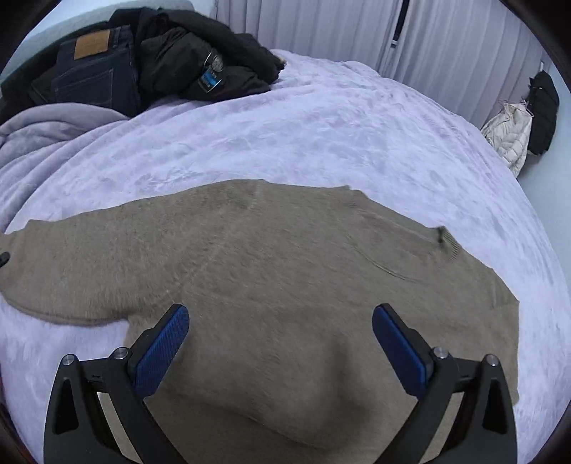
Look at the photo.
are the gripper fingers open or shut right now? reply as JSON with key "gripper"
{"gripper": "open"}
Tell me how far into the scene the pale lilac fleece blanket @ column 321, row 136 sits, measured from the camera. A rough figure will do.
Seen from the camera, the pale lilac fleece blanket @ column 321, row 136 lies at a depth of 30 centimetres.
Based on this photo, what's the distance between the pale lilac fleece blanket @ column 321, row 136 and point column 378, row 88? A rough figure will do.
The Euclidean distance from the pale lilac fleece blanket @ column 321, row 136 to point column 378, row 88 measures 59 centimetres.
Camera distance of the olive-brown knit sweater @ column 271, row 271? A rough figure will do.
The camera is separated from the olive-brown knit sweater @ column 271, row 271 by 16 centimetres.
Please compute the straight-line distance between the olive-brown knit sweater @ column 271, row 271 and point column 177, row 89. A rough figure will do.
From the olive-brown knit sweater @ column 271, row 271 to point column 177, row 89 it is 44 centimetres.
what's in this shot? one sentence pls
A brown long-sleeved garment lies spread on a pale lilac bed cover in front of two blue-tipped gripper fingers, with dark clothing and a bag-like item piled at the back left, a whitish puffy item and a dark one at the right edge, and light curtains behind.
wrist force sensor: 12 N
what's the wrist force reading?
12 N
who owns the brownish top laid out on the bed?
Can't tell who owns it from the photo.
